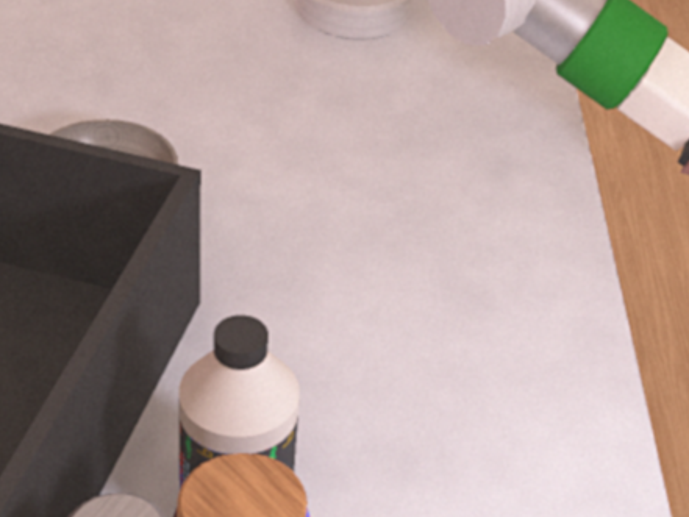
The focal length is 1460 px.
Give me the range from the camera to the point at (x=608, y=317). 105.4 centimetres or so.
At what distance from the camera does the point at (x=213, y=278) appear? Close to 105.7 centimetres.
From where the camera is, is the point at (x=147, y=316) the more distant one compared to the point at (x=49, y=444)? Yes
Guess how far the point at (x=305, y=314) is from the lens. Depth: 103.6 centimetres.
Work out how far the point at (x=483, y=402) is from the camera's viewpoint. I'd estimate 98.4 centimetres.
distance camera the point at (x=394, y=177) Somewhere near 115.8 centimetres.
